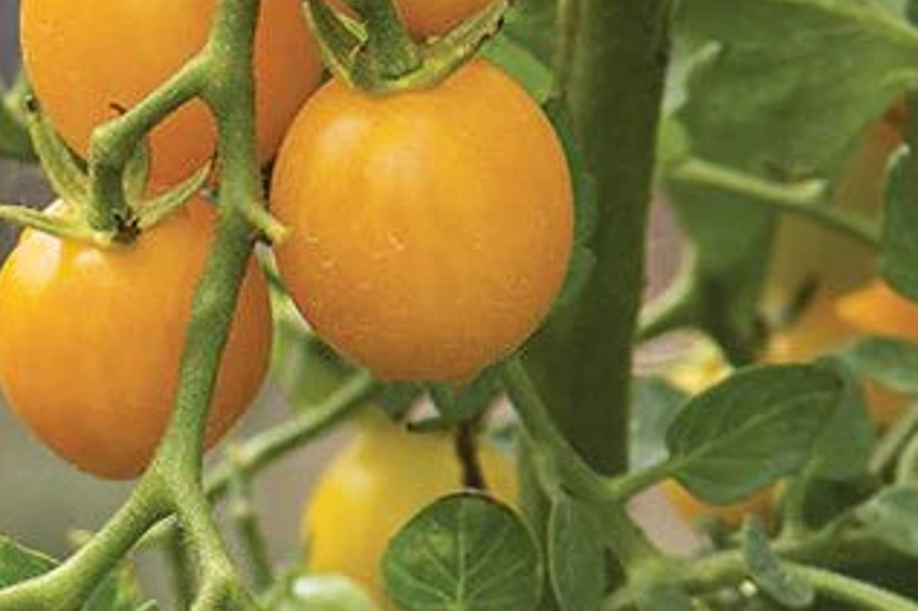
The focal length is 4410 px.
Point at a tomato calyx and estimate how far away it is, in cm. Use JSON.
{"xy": [82, 195], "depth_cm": 43.1}
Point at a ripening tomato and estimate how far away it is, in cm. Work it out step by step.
Pixel: (424, 224)
Edges: (377, 374), (473, 62)
Size in pixels = √((473 - 377)² + (374 - 62)²) = 326 px
True size ≈ 3.1 cm
Distance from the camera = focal length · true size / size in pixels = 4410 · 3.1 / 326 = 41.9 cm
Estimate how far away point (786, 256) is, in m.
0.61
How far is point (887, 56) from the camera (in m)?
0.55
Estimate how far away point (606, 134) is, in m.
0.50
